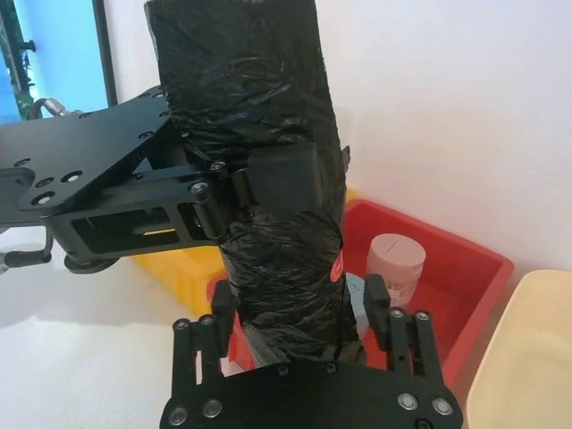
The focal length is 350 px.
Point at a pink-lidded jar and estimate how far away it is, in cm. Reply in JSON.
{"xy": [396, 256], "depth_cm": 30.8}
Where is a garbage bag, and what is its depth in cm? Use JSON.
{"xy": [243, 71], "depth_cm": 8.2}
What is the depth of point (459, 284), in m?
0.366
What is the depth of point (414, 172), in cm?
38.5
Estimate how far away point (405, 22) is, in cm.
34.0
